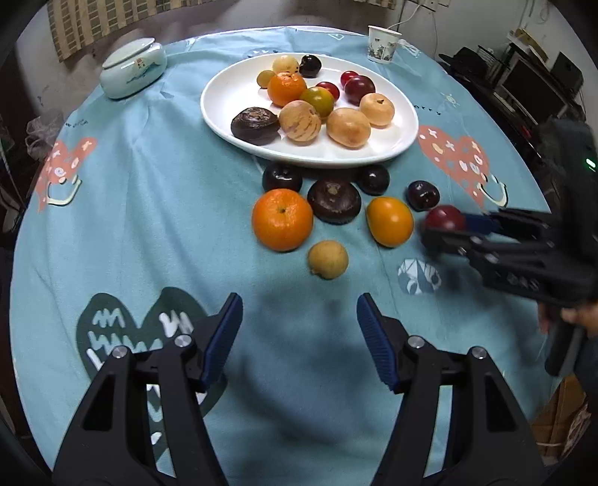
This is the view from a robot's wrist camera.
Please work out how wide the small tan fruit is. About 29 mm
How distant is the small tan fruit @ x=328, y=259 from the yellow-orange tomato @ x=390, y=221? About 56 mm
The white oval plate @ x=213, y=97 is how far from the blue patterned cloth @ x=150, y=224? About 163 mm
Need depth of the yellow-orange tomato from the camera. About 164 mm
